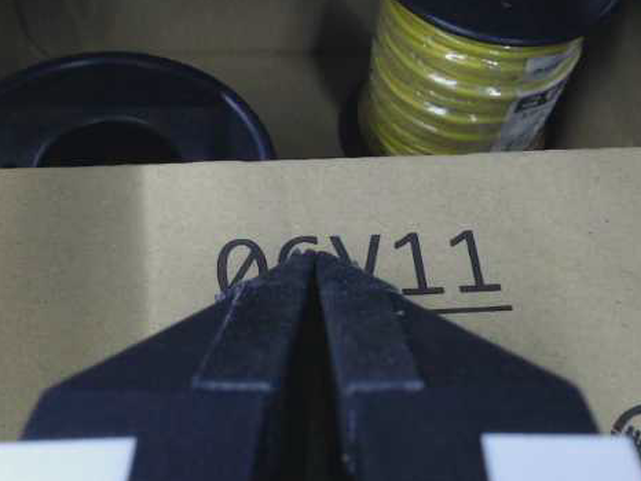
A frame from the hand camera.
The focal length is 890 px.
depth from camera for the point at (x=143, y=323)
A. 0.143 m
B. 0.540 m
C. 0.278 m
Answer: A.
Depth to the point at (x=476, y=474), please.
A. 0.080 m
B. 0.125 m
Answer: A.
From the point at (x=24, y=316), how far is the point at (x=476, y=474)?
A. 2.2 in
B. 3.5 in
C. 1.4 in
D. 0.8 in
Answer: B.
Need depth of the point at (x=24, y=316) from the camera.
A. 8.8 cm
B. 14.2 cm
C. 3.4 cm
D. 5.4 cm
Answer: B.
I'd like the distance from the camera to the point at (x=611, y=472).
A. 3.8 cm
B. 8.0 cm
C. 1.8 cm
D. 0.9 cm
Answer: B.
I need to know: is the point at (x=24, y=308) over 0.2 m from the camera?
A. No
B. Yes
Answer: A.
